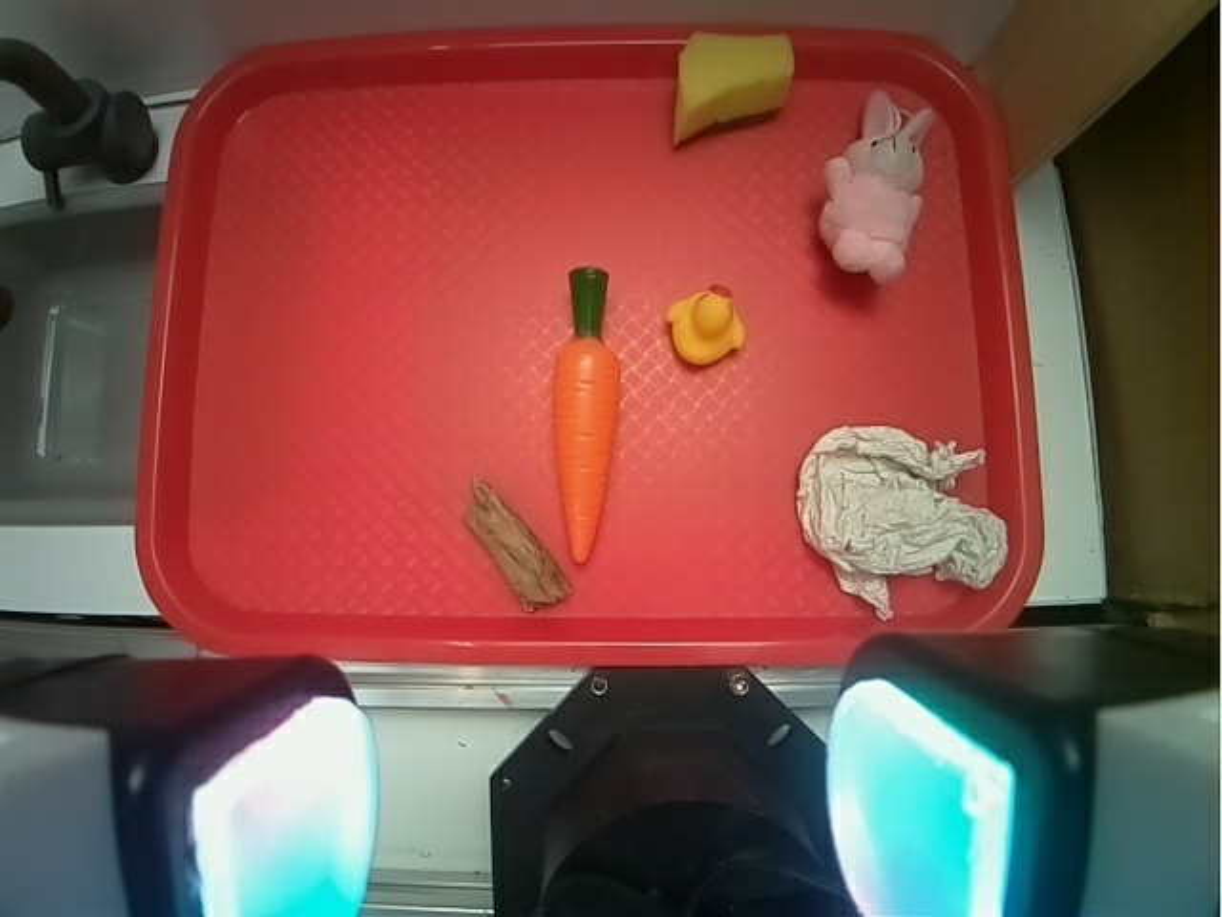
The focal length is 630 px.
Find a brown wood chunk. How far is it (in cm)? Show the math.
Pixel: (518, 545)
Edges: (473, 489), (553, 603)
Apparent size = √((553 - 473)² + (603 - 489)²) = 139 px
True size ≈ 6.3 cm
Depth = focal length · true size / apparent size = 630 · 6.3 / 139 = 28.6 cm
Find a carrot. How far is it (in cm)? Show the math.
Pixel: (587, 419)
Edges: (587, 268), (587, 560)
Apparent size = 560 - 268 = 292 px
True size ≈ 13.0 cm
Depth = focal length · true size / apparent size = 630 · 13.0 / 292 = 28.0 cm
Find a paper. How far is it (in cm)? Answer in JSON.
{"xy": [892, 512], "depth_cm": 26.0}
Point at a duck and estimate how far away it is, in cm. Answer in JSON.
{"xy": [705, 325], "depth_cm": 28.0}
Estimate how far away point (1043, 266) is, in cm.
29.5
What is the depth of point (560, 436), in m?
0.281
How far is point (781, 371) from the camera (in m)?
0.294
